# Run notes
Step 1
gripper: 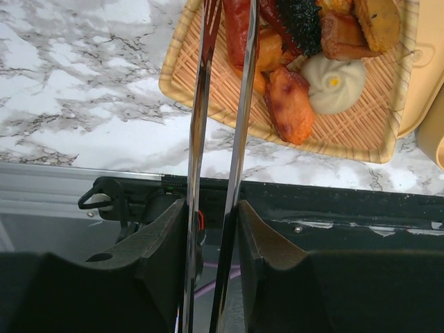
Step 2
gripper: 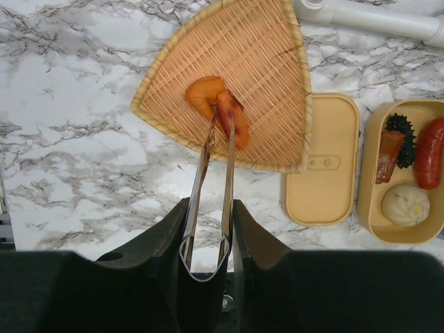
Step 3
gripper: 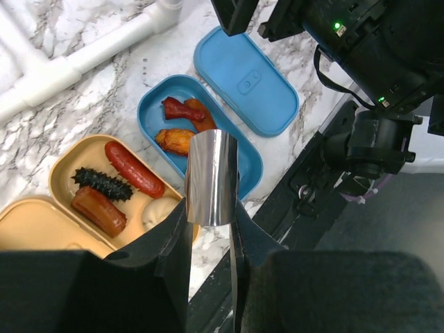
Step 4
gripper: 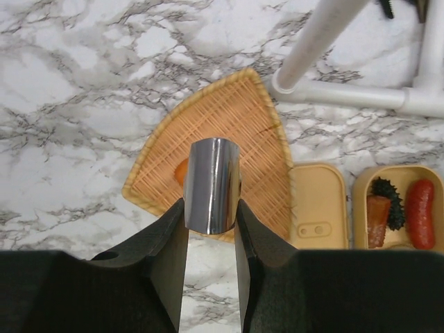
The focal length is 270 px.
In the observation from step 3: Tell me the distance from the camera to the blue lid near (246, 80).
420 mm.
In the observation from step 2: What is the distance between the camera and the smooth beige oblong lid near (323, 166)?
378 mm.
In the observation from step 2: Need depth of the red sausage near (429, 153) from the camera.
351 mm.
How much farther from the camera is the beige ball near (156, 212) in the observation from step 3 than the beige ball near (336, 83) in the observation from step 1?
116 mm.
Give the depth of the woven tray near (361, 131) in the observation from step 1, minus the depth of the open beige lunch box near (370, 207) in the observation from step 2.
-86 mm.
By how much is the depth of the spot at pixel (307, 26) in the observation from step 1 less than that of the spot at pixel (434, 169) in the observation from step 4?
168 mm.
